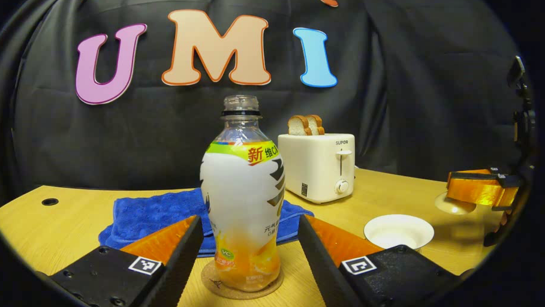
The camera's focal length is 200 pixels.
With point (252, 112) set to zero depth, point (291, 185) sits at forty centimetres.
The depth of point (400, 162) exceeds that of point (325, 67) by twenty-two centimetres.
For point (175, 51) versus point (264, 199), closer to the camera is point (264, 199).
